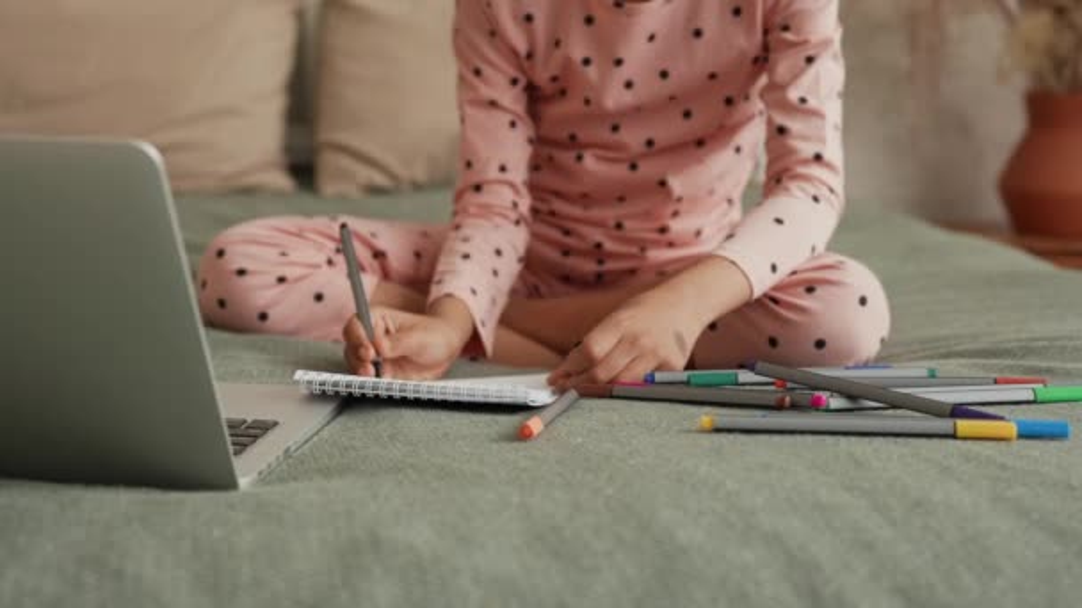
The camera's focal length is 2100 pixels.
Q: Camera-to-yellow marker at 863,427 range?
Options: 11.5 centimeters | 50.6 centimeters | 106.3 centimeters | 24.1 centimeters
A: 106.3 centimeters
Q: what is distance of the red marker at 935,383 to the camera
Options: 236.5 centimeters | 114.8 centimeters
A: 114.8 centimeters
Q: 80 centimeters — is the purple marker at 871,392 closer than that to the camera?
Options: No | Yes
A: No
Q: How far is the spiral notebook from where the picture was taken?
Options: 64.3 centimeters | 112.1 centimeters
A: 112.1 centimeters
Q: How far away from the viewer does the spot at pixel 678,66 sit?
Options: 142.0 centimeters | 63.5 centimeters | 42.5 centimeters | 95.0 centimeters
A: 142.0 centimeters
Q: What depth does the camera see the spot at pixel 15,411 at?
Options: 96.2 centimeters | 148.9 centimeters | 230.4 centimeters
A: 96.2 centimeters
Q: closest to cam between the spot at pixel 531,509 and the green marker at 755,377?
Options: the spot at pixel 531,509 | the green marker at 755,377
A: the spot at pixel 531,509
